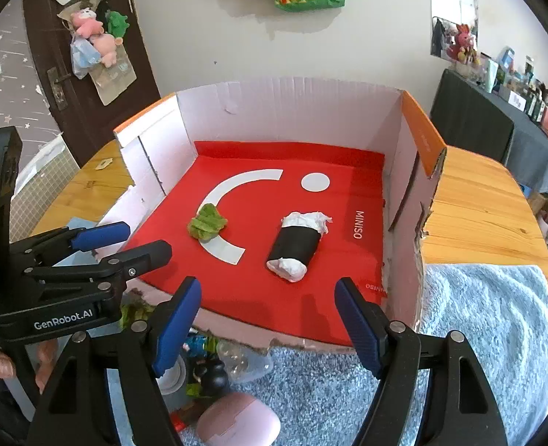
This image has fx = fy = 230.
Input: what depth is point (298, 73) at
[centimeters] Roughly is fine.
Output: Roughly 105 centimeters.
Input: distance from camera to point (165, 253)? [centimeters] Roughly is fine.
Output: Roughly 14 centimeters.
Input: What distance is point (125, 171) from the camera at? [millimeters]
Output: Roughly 352 millimeters.
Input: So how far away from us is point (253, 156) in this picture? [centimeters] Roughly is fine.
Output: Roughly 29 centimeters.
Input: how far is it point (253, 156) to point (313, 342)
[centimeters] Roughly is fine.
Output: Roughly 23 centimeters.
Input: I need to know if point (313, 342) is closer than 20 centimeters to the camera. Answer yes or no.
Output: Yes.
